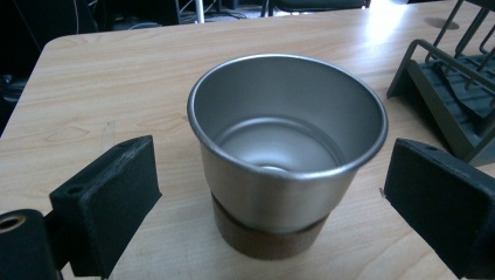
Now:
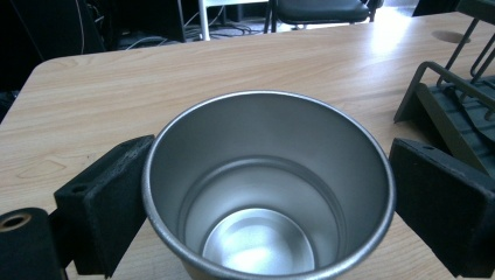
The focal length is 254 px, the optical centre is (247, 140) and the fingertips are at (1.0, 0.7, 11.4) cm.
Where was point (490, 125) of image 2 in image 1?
[471, 97]
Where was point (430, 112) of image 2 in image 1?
[419, 86]
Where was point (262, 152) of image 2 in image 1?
[273, 111]
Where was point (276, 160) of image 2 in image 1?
[284, 119]
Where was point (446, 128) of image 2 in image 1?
[432, 100]
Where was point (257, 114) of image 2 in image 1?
[272, 76]
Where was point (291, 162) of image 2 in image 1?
[297, 120]
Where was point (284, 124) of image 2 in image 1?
[294, 84]
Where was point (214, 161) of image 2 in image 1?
[232, 118]
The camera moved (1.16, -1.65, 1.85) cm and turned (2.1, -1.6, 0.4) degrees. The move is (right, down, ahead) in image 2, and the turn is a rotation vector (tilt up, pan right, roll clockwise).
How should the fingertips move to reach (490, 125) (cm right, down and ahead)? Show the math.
Same point in image 1: (471, 97)
Lens distortion: small
With the camera's turn undone = (471, 97) rotated by (-2.1, 1.6, -0.4) degrees = (482, 104)
Parallax in y = 104 - 125 = -21 px
Pixels from centre = 104 - 140 = -36 px
Depth = (focal length * move down - pixels from centre * move ahead) / parallax = (254 * (-1.65) - (-36) * 1.85) / (-21) = (-419.1 - (-66.6)) / (-21) = -352.5 / (-21) = 16.8 cm
Right of the camera = (x - centre x) * depth / focal length = (490 - 247) * 16.8 / 254 = 16.1 cm
Down from the camera = (y - centre y) * depth / focal length = (125 - 140) * 16.8 / 254 = -1.0 cm
Offset = (right, down, depth) - fingertips = (16.1, -1.0, 16.8) - (1.0, 0.7, 11.4) = (15.1, -1.7, 5.4) cm
Between the fingers? no
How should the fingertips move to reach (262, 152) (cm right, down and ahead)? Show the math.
Same point in image 1: (273, 111)
Lens distortion: small
With the camera's turn undone = (273, 111) rotated by (-2.1, 1.6, -0.4) degrees = (280, 120)
Parallax in y = 120 - 152 = -32 px
Pixels from centre = 120 - 140 = -20 px
Depth = (focal length * move down - pixels from centre * move ahead) / parallax = (254 * (-1.65) - (-20) * 1.85) / (-32) = (-419.1 - (-37)) / (-32) = -382.1 / (-32) = 11.9 cm
Right of the camera = (x - centre x) * depth / focal length = (262 - 247) * 11.9 / 254 = 0.7 cm
Down from the camera = (y - centre y) * depth / focal length = (152 - 140) * 11.9 / 254 = 0.6 cm
Offset = (right, down, depth) - fingertips = (0.7, 0.6, 11.9) - (1.0, 0.7, 11.4) = (-0.3, -0.1, 0.5) cm
Between the fingers? maybe
